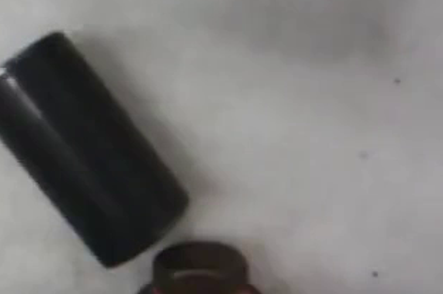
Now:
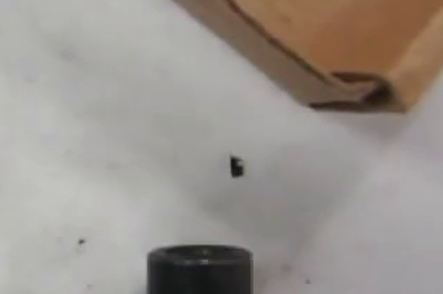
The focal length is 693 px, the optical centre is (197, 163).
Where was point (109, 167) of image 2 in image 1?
[128, 35]
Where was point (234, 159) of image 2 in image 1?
out of view
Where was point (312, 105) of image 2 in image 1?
out of view
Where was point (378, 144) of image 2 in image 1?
out of view
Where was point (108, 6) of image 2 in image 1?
out of view
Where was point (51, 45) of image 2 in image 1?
out of view
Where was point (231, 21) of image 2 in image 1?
out of view
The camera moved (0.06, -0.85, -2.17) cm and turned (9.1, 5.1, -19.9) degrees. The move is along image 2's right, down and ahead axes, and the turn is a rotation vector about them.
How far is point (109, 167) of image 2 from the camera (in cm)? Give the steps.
In image 1: (128, 35)
Lens distortion: small
Corrected for the turn = (128, 35) rotated by (-9.1, -5.1, 19.9) degrees = (97, 117)
Disparity in y = 117 - 167 = -50 px
Pixels from centre = 117 - 163 = -46 px
Depth = (focal length * move down - pixels from centre * move ahead) / disparity = (693 * (-0.85) - (-46) * (-2.17)) / (-50) = (-589.05 - 99.82) / (-50) = -688.87 / (-50) = 13.8 cm
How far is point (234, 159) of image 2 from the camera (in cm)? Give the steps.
In image 1: out of view, so can't triangulate
Depth ~ 14.1 cm
